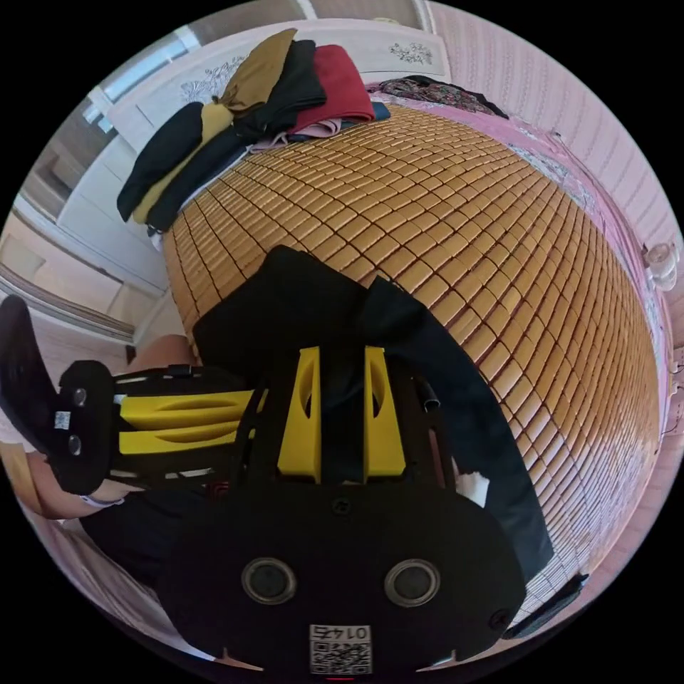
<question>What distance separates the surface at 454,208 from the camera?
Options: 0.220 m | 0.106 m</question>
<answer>0.220 m</answer>
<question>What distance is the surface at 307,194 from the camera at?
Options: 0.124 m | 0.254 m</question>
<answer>0.254 m</answer>
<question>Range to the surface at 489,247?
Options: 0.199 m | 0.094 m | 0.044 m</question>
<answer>0.199 m</answer>
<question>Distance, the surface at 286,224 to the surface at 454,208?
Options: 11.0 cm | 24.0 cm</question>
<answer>24.0 cm</answer>
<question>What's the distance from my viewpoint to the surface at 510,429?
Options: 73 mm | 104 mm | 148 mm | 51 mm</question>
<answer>148 mm</answer>
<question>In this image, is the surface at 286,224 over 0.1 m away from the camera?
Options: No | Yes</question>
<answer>Yes</answer>
